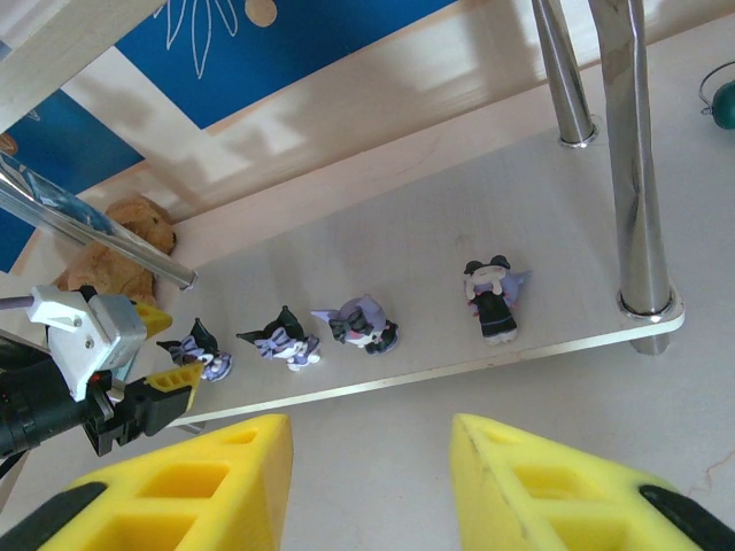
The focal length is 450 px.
The along-axis distance from the fingertips to the dark purple-and-white figurine at (361, 324) works out to 20 cm.
The along-axis distance from the fingertips to the metal leg at (578, 131) works out to 30 cm.
I need to move sideways to line up with the metal leg at (578, 131), and the move is 17 cm right.
The gripper, to aim squarely at the metal leg at (578, 131), must move in the image up.
